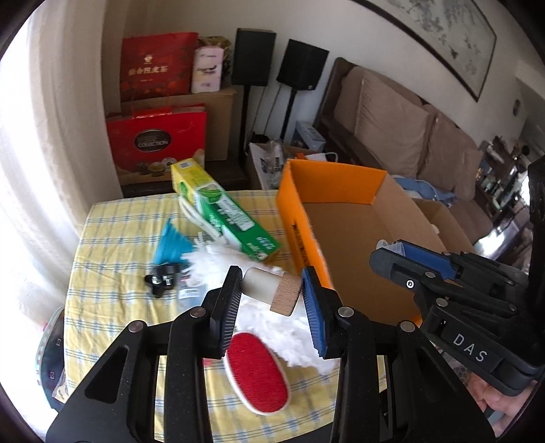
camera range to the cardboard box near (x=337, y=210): 42 centimetres
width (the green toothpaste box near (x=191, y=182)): 5 centimetres
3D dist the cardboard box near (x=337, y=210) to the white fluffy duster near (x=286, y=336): 31 centimetres
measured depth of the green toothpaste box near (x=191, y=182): 31 centimetres
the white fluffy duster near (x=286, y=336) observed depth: 17 centimetres
